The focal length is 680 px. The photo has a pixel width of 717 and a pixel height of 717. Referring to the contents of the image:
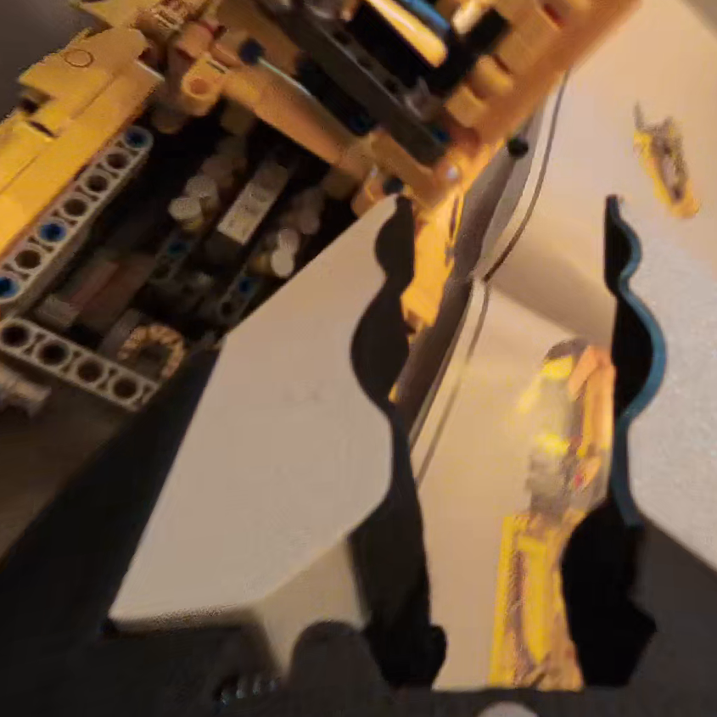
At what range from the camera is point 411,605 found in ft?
0.72

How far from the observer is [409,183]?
0.563 feet

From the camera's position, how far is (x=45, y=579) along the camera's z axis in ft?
0.25

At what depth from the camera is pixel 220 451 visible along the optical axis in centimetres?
8.6

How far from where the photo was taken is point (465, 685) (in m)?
0.22

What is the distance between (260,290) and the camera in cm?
20.4

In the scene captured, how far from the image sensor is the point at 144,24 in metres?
0.20

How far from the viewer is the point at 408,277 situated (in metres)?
0.13

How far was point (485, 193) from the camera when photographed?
28.1cm
